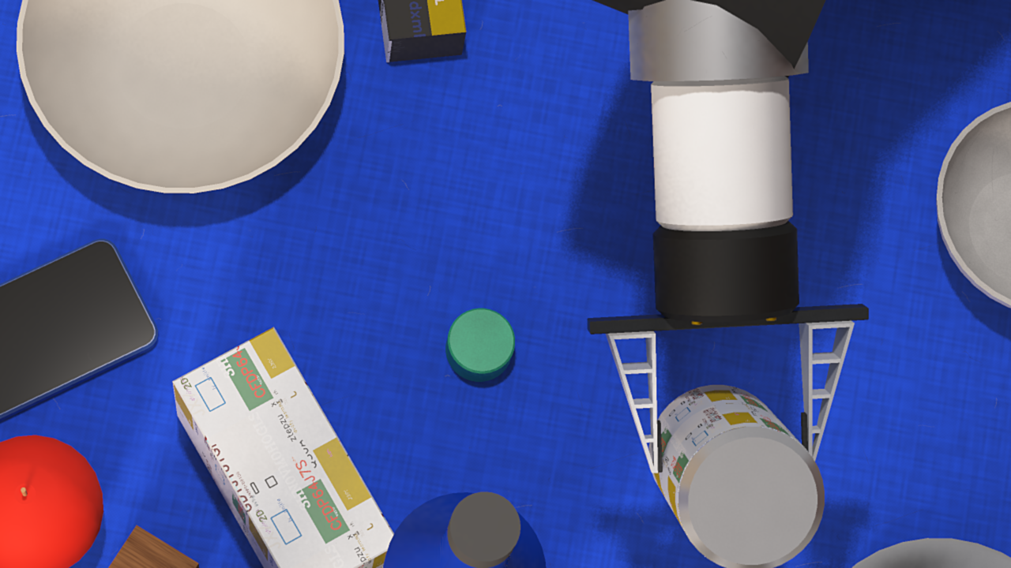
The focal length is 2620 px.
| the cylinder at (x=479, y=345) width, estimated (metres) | 0.04 |
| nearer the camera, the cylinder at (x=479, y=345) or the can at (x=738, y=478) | can |
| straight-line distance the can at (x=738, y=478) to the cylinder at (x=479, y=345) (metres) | 0.29 |
